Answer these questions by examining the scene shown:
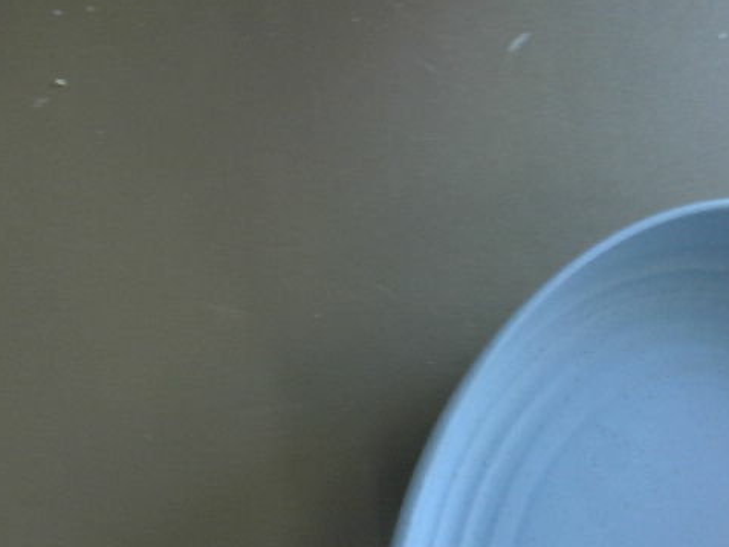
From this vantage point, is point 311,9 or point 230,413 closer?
point 230,413

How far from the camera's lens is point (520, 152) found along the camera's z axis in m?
0.218

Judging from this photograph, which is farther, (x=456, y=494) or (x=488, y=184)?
(x=488, y=184)

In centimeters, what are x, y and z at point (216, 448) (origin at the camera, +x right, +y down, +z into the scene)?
(-3.8, 4.5, 18.0)

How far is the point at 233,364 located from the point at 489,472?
73 millimetres

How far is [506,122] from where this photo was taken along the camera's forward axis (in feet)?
0.715

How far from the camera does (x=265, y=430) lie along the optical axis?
0.604 ft

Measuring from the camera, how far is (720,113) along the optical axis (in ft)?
0.786

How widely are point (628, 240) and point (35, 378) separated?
0.156 metres

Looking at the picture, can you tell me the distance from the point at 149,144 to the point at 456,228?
0.089 m

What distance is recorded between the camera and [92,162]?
18.4 cm

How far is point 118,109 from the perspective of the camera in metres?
0.187

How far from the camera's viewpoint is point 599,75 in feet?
0.752

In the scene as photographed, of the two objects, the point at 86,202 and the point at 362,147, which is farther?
the point at 362,147

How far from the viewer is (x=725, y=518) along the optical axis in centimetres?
20.5

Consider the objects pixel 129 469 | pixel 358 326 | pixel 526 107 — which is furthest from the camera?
pixel 526 107

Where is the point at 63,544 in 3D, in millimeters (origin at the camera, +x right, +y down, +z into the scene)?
(-74, 67, 168)

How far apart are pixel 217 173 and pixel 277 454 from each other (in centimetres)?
7.7

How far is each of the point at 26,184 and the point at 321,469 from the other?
0.348ft

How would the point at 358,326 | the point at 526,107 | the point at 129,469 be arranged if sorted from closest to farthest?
the point at 129,469, the point at 358,326, the point at 526,107

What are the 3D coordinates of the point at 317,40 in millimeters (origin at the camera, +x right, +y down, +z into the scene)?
(-14, -66, 205)

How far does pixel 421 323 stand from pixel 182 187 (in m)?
0.075

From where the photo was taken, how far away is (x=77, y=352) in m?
0.176
